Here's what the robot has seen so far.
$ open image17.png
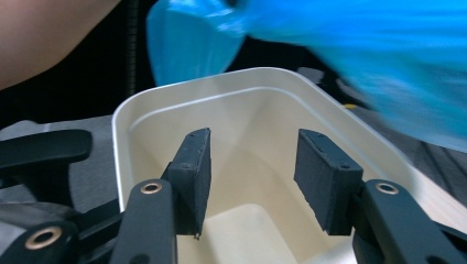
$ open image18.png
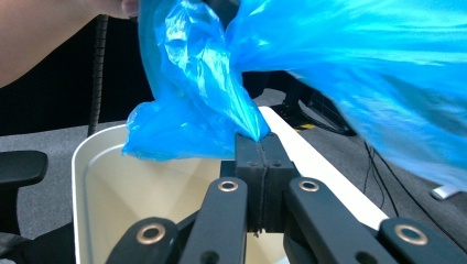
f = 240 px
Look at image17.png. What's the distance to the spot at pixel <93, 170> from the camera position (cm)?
125.8 centimetres
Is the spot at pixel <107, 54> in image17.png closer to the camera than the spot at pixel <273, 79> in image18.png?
Yes
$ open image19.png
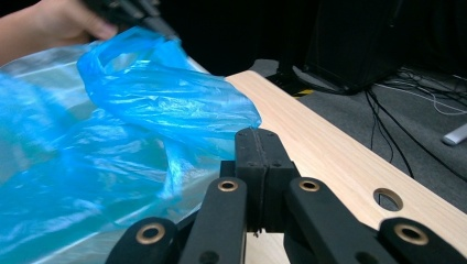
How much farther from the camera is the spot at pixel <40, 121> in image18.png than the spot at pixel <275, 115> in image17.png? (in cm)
90.4 centimetres
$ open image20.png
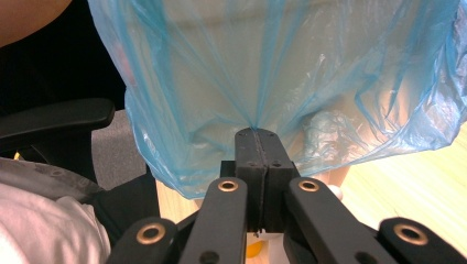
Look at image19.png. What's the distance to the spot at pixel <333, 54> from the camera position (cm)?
172.2 centimetres
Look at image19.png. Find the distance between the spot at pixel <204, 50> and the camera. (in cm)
145.6 centimetres
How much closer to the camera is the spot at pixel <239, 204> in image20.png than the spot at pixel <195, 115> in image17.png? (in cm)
17.3 centimetres
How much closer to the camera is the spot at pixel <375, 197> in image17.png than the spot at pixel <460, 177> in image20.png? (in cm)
28.3 centimetres
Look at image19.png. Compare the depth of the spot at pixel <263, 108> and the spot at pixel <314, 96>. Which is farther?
The spot at pixel <314, 96>
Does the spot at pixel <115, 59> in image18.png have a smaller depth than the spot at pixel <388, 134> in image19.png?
Yes
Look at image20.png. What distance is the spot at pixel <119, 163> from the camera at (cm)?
125.4 centimetres
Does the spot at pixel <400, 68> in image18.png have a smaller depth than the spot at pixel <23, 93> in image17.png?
Yes
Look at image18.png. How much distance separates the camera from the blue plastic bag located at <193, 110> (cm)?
12.5 centimetres
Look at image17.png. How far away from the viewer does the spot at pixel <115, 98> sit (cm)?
128.2 centimetres
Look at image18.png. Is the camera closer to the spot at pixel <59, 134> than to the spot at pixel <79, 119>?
No
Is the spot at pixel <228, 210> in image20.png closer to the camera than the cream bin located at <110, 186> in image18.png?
Yes
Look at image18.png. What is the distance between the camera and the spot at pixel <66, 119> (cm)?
122.0 centimetres
